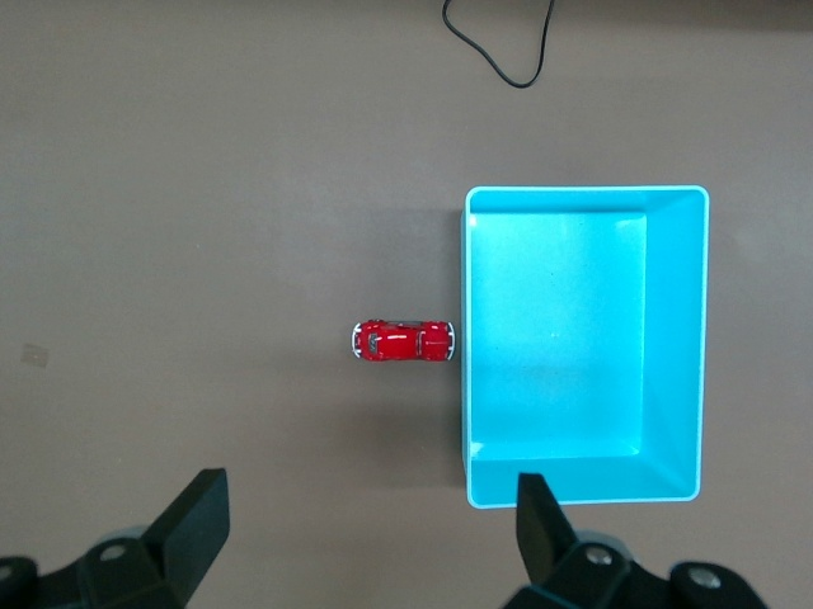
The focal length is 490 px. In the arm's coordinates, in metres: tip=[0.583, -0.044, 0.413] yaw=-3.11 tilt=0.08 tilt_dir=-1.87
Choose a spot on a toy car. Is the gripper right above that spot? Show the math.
Toy car: pixel (379, 341)
Where the gripper would land: (387, 347)
Error right in the picture: about -0.009 m
Error up in the picture: about 0.006 m
Picture right, in the arm's axes = (cos(yaw), sin(yaw)) = (cos(-3.11), sin(-3.11)) = (-1.000, -0.032)
Picture up, in the arm's axes = (-sin(yaw), cos(yaw)) = (0.032, -1.000)
Move = error right * picture right + error up * picture up = -0.009 * (-1.000, -0.032) + 0.006 * (0.032, -1.000) = (0.009, -0.006) m
New position = tip + move = (0.583, -0.044) + (0.009, -0.006) = (0.592, -0.050) m
Distance to move = sqrt(0.009^2 + (-0.006)^2) = 0.011 m
Lined up (within 0.02 m)? 0.011 < 0.02, so yes
